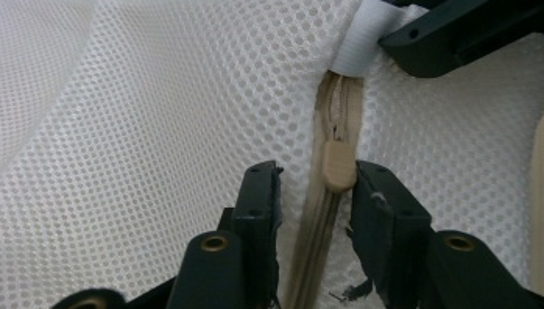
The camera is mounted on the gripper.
depth reading for pixel (x=49, y=239) = 16.9 centimetres
estimated 3D distance, pixel (x=17, y=172) to pixel (x=443, y=13) = 21.2 centimetres
pixel (x=365, y=186) to pixel (x=95, y=175) dist = 15.6 centimetres
pixel (x=95, y=175) distance from viewpoint = 18.7 centimetres
pixel (x=284, y=7) depth from viewpoint = 12.7 centimetres
